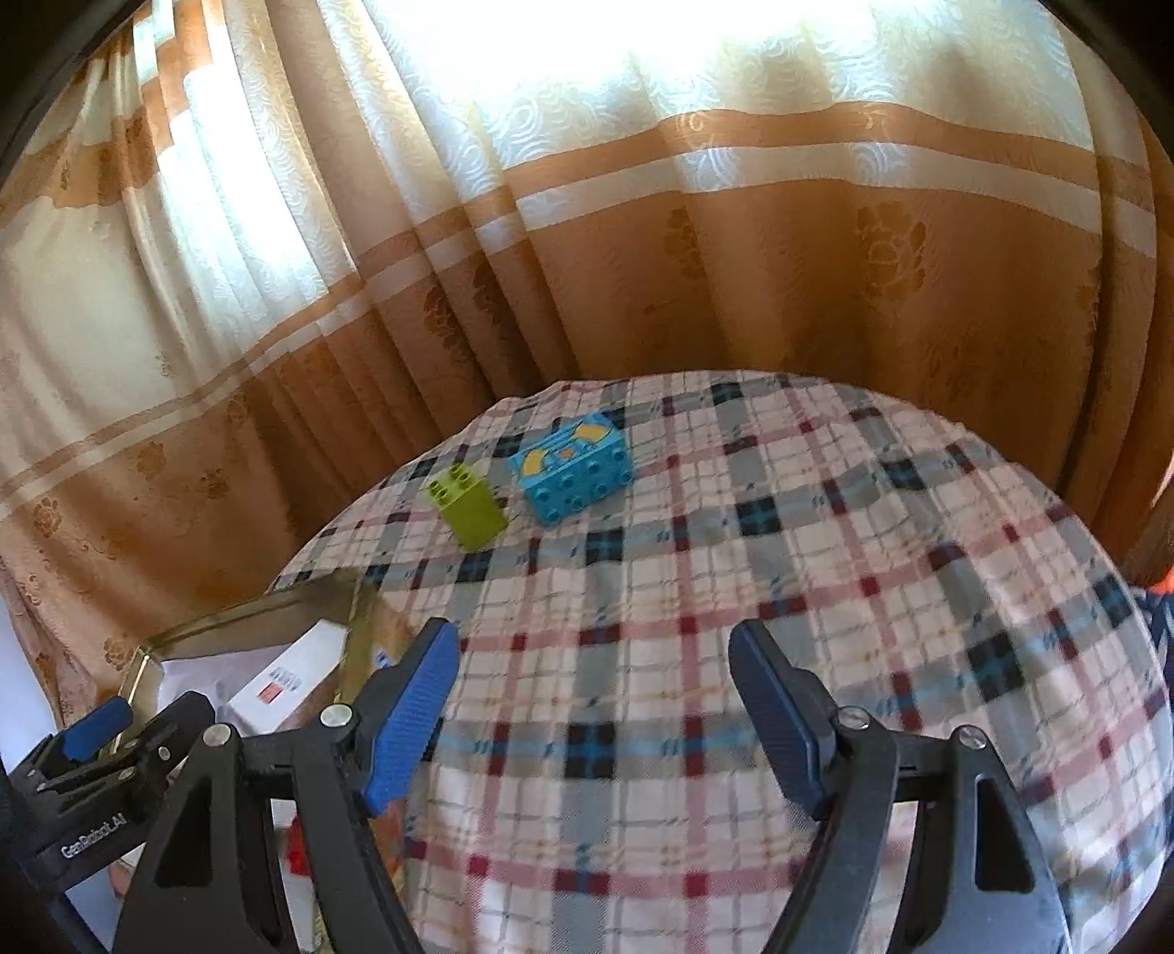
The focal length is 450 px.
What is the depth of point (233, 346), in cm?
81.8
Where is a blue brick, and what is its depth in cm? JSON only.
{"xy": [577, 465], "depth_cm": 24.7}
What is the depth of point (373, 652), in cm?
18.5
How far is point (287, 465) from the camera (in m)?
1.011
